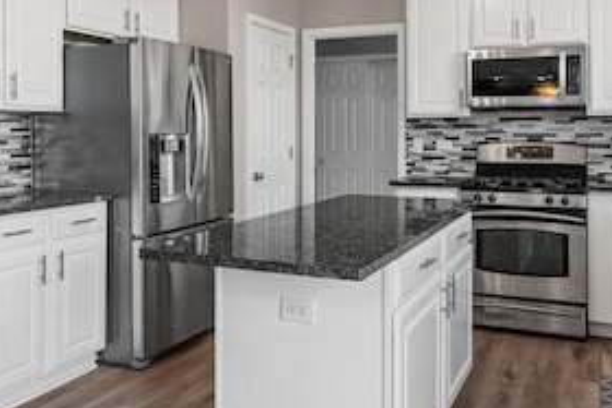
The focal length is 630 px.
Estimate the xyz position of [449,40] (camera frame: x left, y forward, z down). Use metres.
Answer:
(-1.01, 4.28, -1.16)

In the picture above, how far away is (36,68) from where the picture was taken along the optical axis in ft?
10.9

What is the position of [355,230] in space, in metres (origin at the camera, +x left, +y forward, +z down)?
(-0.18, 2.23, 0.08)

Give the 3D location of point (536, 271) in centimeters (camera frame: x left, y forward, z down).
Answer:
(-141, 384, 40)

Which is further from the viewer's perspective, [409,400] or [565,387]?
[565,387]

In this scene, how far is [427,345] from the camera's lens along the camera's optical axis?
2341 millimetres

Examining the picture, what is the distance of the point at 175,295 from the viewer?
12.2 feet

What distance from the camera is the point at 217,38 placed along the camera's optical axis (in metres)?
4.19

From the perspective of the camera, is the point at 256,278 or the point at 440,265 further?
the point at 440,265

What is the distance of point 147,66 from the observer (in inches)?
134

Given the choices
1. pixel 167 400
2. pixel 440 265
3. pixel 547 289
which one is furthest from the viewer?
pixel 547 289

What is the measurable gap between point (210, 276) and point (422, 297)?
1956 millimetres

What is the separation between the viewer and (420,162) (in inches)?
190

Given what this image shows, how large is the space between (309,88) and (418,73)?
106cm

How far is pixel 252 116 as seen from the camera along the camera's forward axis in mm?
4430

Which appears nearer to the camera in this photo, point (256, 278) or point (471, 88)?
point (256, 278)

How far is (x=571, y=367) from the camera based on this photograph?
3403 millimetres

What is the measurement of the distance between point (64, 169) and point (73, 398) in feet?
3.96

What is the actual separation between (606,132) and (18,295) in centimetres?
367

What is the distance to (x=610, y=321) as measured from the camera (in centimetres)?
380

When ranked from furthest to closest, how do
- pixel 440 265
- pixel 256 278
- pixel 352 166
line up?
pixel 352 166
pixel 440 265
pixel 256 278

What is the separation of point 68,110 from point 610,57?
3.29 m

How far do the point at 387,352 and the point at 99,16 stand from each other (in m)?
2.72
